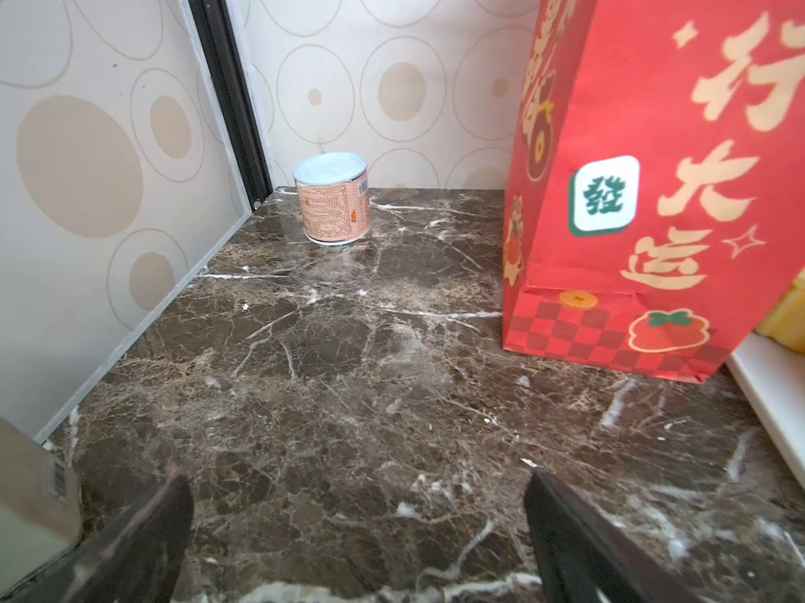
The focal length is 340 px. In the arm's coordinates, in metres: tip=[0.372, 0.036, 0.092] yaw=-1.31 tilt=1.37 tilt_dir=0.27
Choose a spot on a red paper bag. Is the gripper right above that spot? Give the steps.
Red paper bag: pixel (677, 197)
Where the gripper would land: (373, 588)
Error right in the picture ≈ 0.142 m
Error up in the picture ≈ 0.096 m
Picture right, in the arm's axes = (cos(yaw), sin(yaw)) = (cos(-1.31), sin(-1.31)) = (0.258, -0.966)
Picture up, in the arm's axes = (-sin(yaw), cos(yaw)) = (0.966, 0.258)
Move = error right × picture right + error up × picture up = 0.142 × (0.258, -0.966) + 0.096 × (0.966, 0.258) = (0.129, -0.112) m
New position = tip + move = (0.372, 0.036) + (0.129, -0.112) = (0.501, -0.076) m
Distance to move = √(0.129² + (-0.112)²) = 0.171 m
Lined up (within 0.02 m)? 0.171 ≥ 0.02, so no
